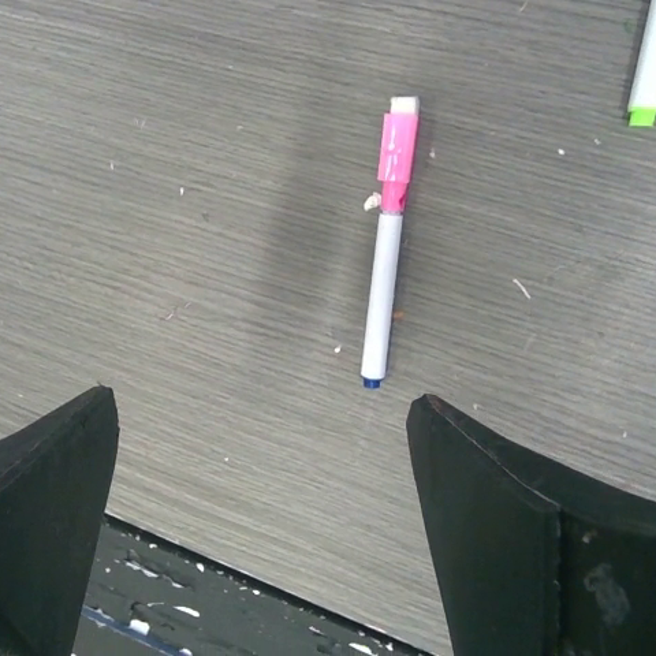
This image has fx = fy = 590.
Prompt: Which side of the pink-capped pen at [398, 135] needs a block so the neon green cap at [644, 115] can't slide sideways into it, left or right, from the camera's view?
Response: right

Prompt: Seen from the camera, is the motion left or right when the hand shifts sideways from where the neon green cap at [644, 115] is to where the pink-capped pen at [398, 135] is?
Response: left

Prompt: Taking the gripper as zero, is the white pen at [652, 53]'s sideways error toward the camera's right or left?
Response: right

